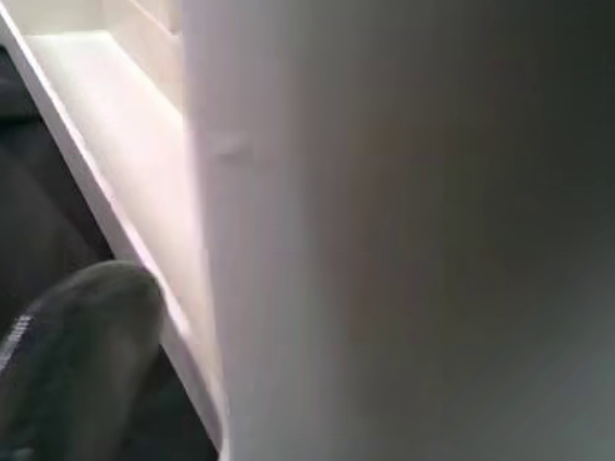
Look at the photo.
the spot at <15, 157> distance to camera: 0.208 meters
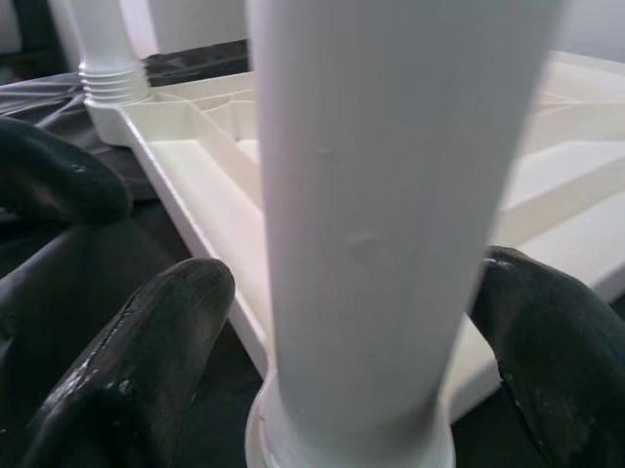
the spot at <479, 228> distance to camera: 0.056 meters
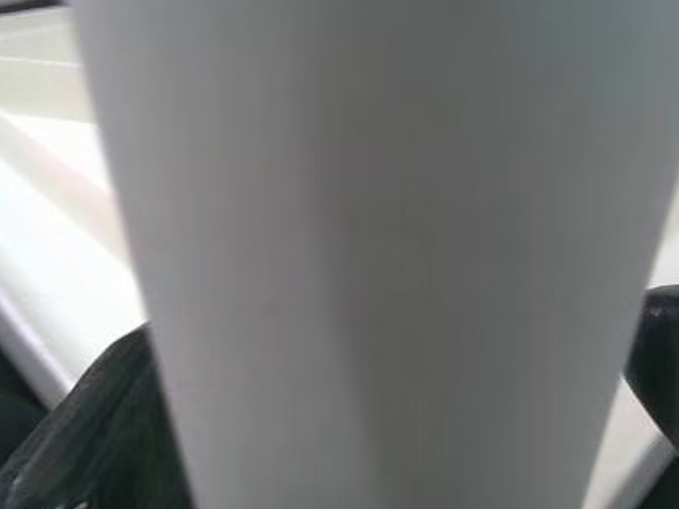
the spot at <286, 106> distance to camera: 0.048 meters
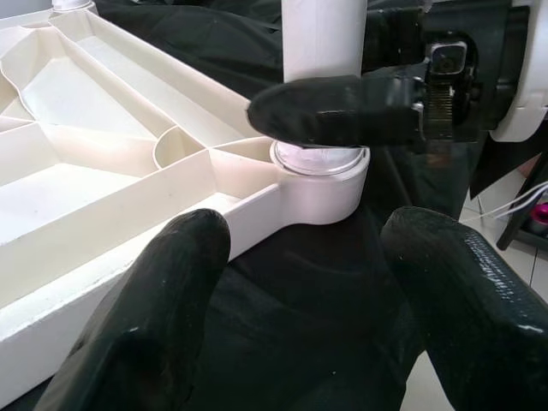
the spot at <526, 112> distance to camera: 0.113 meters
